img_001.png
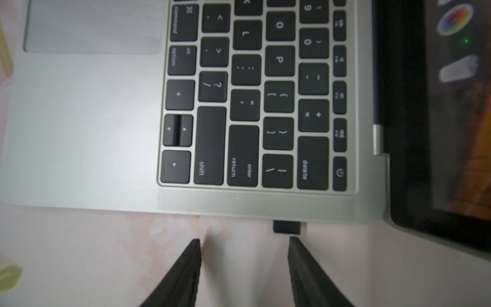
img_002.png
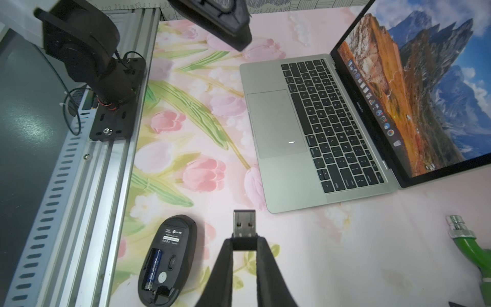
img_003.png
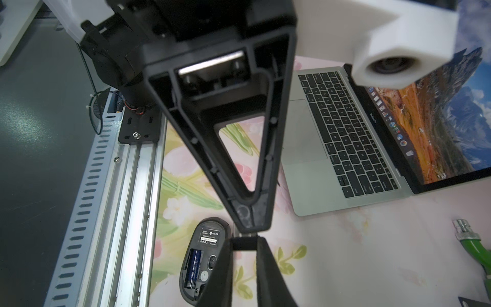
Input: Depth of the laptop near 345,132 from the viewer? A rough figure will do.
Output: 14 inches or so.
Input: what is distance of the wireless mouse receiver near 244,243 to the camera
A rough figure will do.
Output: Somewhere near 3 inches.
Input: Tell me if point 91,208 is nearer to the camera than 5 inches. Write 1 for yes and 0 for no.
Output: 0
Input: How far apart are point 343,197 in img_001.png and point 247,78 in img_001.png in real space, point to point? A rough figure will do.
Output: roughly 3 inches
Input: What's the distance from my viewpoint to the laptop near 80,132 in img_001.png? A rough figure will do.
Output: 4 inches from the camera.
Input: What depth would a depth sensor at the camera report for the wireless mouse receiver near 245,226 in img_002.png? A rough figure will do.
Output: I'd say 4 inches.
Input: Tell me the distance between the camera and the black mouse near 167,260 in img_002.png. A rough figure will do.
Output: 9 inches from the camera.
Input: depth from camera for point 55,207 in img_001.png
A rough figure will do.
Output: That's 4 inches.
